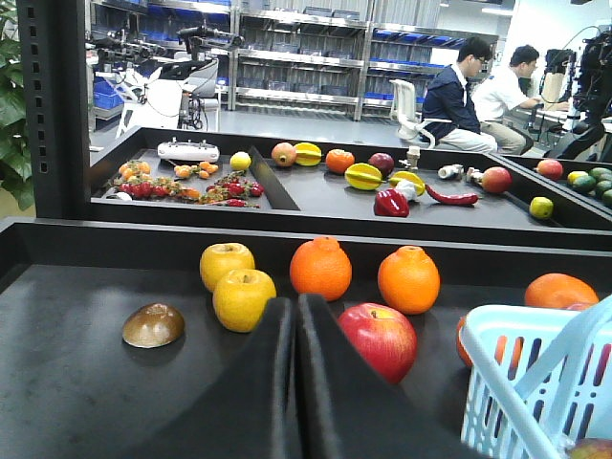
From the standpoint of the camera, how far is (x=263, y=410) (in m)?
0.07

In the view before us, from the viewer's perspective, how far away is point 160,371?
53.2 cm

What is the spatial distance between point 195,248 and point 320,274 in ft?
0.70

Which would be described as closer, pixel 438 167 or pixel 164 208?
pixel 164 208

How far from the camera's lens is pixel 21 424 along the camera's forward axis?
1.442 ft

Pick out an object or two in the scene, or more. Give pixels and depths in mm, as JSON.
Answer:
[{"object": "basket", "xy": [535, 382], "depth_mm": 316}]

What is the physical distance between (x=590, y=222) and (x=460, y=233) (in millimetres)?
398

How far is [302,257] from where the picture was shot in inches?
27.65

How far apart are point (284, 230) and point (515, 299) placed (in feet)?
1.34

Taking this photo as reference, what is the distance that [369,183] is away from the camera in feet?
4.21

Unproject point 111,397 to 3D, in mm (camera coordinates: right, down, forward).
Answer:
(-188, 190, 485)

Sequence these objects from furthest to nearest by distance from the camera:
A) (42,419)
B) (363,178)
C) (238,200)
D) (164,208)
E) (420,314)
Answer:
(363,178), (238,200), (164,208), (420,314), (42,419)

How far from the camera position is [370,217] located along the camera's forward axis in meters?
0.89

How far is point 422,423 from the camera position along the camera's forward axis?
6.7cm

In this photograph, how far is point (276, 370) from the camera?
0.270 ft

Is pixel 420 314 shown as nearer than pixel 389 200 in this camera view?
Yes

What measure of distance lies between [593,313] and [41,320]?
0.59 metres

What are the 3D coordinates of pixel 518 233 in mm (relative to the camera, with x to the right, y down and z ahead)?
(429, 44, 916)
